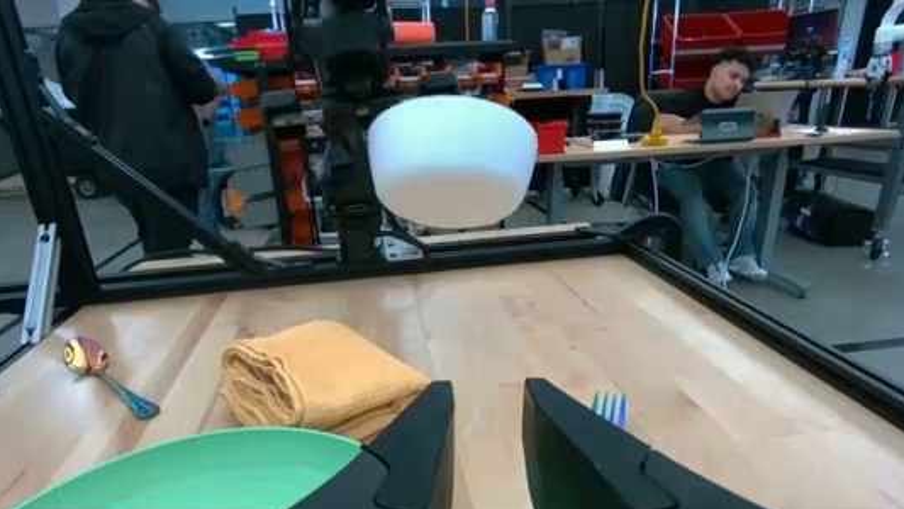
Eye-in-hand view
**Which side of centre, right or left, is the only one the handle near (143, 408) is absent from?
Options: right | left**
right

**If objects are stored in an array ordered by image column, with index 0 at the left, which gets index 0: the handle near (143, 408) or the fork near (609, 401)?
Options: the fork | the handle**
the handle

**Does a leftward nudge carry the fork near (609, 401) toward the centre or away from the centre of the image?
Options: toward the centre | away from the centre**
toward the centre

